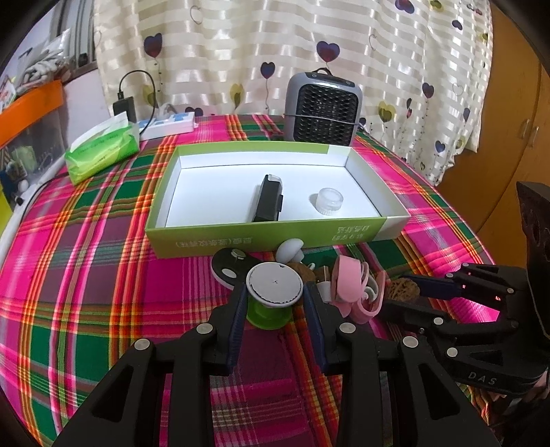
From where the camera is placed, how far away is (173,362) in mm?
62

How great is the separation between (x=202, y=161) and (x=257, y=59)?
32.6 cm

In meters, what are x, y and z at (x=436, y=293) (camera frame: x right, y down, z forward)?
(0.135, 0.050, 0.133)

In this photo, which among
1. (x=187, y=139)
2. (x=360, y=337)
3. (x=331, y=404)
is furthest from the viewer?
(x=187, y=139)

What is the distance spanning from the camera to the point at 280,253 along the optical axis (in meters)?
0.16

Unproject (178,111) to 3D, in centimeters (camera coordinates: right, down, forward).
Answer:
(-23.0, -29.1, 40.9)

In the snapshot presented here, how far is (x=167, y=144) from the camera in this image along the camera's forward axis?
307 millimetres

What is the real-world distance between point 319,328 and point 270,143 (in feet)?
0.76

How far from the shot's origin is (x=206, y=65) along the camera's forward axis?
1.145 feet

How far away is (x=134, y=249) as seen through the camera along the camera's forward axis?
0.527ft

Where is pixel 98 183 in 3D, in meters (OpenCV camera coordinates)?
(-0.260, -0.074, 0.224)

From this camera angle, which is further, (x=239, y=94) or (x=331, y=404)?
(x=239, y=94)

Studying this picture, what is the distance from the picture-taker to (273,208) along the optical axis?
176mm

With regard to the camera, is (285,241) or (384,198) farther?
(384,198)

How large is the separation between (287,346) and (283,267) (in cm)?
5.3

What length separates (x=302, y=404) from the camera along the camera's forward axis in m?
0.10

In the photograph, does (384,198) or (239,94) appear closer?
(384,198)

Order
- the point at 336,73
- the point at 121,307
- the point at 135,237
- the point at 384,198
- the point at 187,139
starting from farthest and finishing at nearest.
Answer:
the point at 336,73, the point at 187,139, the point at 384,198, the point at 135,237, the point at 121,307

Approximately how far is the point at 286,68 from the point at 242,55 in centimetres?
11.3

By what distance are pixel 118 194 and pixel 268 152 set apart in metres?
0.20

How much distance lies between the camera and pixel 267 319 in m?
0.12

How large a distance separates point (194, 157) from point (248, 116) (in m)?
0.28

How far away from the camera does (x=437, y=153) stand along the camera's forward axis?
61.3 cm
